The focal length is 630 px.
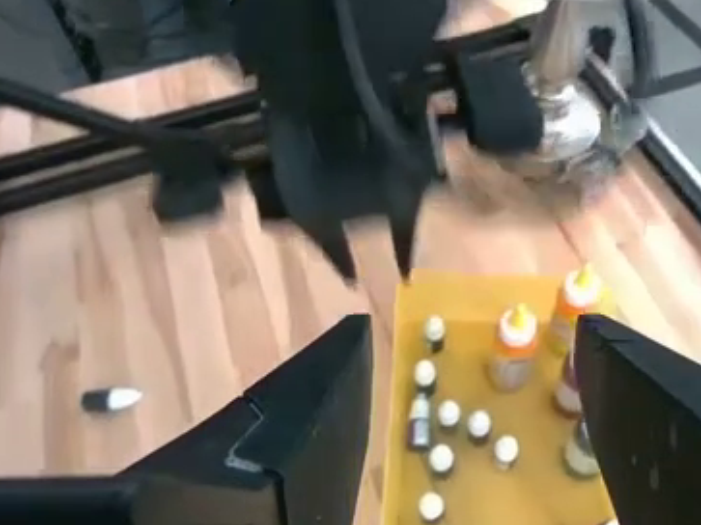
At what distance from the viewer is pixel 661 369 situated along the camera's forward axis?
81 mm

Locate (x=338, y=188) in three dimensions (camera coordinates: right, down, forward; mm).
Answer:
(-4, -30, 253)

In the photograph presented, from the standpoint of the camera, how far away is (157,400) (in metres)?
0.590

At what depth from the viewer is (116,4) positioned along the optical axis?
2.113 meters

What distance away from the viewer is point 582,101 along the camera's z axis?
2.257ft

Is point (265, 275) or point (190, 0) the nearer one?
point (265, 275)

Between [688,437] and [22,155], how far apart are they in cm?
82.4

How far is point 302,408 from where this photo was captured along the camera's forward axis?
0.073m

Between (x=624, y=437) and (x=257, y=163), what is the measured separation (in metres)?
0.235

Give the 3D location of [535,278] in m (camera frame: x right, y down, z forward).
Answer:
(0.173, 0.015, 0.567)

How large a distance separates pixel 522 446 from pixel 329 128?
1.251ft

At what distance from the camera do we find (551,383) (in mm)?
548

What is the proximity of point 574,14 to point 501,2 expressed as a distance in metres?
0.335

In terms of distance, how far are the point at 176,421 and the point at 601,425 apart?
20.72 inches

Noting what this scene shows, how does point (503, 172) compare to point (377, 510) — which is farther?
point (503, 172)

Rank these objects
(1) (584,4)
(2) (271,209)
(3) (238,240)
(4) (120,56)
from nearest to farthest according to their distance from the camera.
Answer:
(2) (271,209) → (1) (584,4) → (3) (238,240) → (4) (120,56)

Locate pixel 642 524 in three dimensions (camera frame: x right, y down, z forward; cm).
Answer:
(4.1, 3.7, 8.5)

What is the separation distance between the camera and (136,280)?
0.670 meters

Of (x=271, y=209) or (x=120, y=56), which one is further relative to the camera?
(x=120, y=56)

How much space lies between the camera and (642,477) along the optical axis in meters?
0.084

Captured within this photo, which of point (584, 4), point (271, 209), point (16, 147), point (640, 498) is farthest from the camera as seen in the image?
point (16, 147)

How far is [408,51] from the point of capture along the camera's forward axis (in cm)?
21.7

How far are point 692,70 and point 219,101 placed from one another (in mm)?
1811
